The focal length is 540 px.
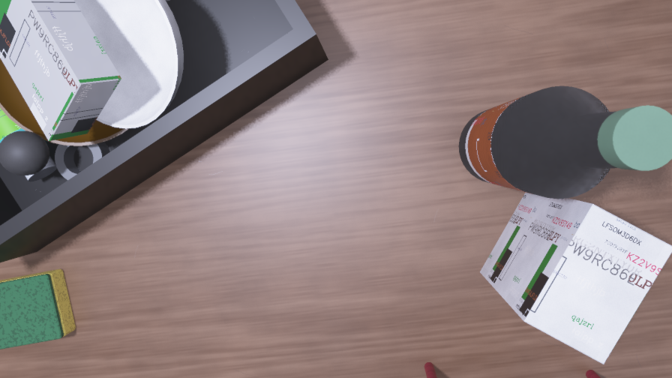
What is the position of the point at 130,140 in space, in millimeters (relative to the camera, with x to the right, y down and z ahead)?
(-172, -41, 450)

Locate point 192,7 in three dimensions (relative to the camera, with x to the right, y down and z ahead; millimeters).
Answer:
(-149, -188, 556)

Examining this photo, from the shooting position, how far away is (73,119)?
0.45 metres

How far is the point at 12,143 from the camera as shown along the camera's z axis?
1.616ft

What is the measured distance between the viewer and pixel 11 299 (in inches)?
22.14

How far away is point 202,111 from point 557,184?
281 mm

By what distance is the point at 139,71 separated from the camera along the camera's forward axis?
51.6cm

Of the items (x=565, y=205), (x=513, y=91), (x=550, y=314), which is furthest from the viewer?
(x=513, y=91)

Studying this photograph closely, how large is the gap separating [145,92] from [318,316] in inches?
11.27

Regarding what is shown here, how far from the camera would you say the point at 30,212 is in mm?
460

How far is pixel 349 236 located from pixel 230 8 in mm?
266

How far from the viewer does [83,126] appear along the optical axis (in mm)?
471

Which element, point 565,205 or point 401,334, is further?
point 401,334

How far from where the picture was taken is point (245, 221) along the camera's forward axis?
570 millimetres

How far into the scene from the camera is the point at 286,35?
0.43 m

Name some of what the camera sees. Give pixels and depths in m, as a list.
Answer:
- bottle [562, 142]: 0.311 m
- box [574, 271]: 0.388 m
- ball [24, 153]: 0.494 m

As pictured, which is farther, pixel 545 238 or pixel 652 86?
pixel 652 86

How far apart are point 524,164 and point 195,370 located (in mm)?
421
